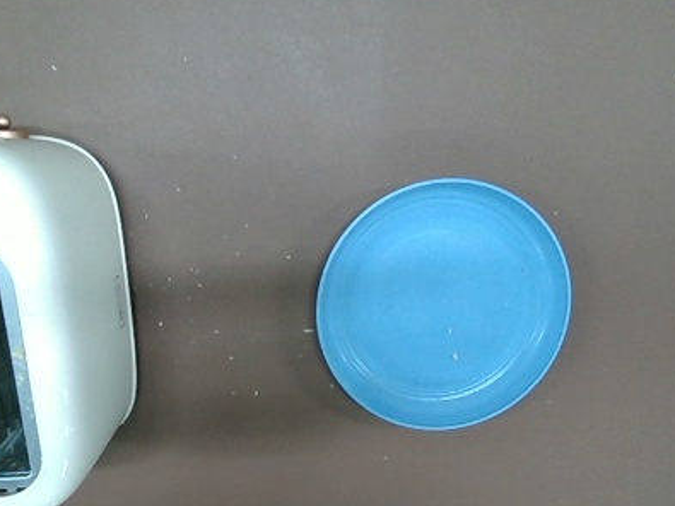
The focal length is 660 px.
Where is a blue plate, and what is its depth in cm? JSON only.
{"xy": [445, 291], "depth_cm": 52.7}
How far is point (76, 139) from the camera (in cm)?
48.5
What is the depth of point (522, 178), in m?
0.508
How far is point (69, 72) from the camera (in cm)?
47.2
